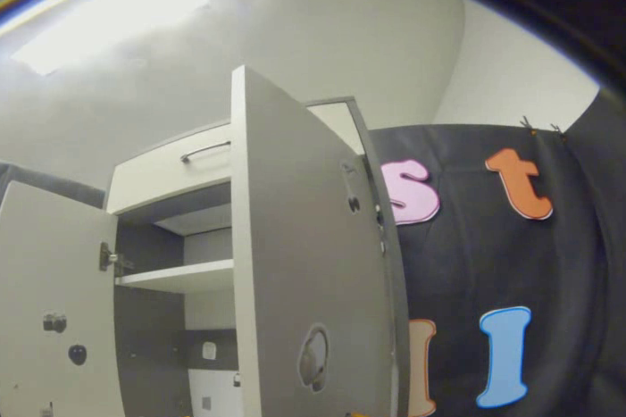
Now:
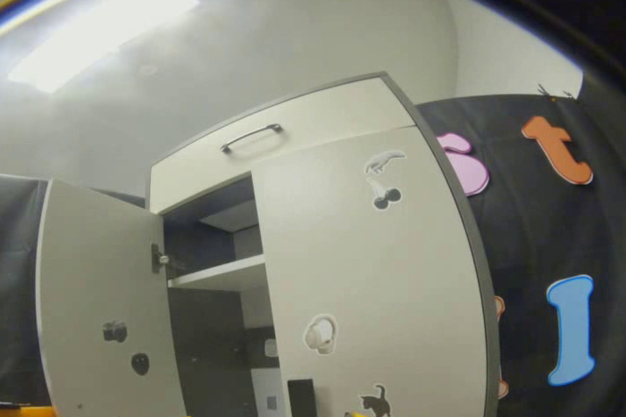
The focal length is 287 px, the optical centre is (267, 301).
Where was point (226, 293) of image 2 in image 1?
[171, 294]
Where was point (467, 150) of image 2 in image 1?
[423, 178]
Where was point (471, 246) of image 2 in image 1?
[393, 272]
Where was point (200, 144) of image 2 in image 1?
[164, 150]
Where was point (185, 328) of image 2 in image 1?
[126, 325]
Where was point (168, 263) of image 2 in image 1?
[117, 262]
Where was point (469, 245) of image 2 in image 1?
[391, 270]
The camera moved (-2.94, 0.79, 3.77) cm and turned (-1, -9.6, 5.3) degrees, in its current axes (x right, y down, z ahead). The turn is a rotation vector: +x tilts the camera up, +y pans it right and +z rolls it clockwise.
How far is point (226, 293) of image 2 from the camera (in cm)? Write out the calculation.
Same point in image 1: (171, 294)
Lens distortion: small
With the camera's turn undone = (171, 294) rotated by (1, 9.6, -5.3) degrees = (222, 296)
Shift in x = 222 − 226 = -4 px, too small to triangulate
Depth by eye ≈ 71.1 cm
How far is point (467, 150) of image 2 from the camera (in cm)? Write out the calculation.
Same point in image 1: (423, 178)
Lens distortion: too large to triangulate
Depth by eye ≈ 53.5 cm
